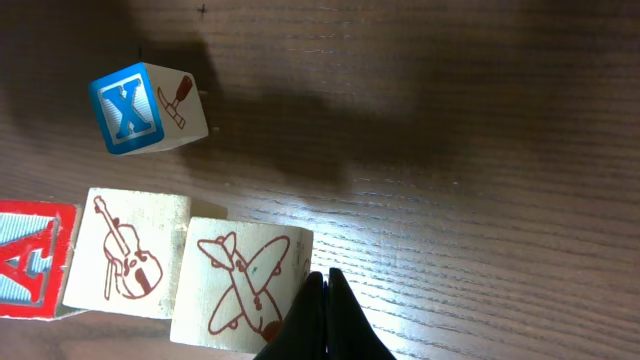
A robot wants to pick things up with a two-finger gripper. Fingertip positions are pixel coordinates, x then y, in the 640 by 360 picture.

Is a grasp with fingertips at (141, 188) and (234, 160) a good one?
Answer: No

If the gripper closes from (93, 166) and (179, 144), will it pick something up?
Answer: No

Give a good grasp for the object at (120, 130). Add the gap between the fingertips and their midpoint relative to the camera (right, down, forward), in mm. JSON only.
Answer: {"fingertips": [[143, 57], [173, 172]], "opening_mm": 53, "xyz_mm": [-72, -28, 146]}

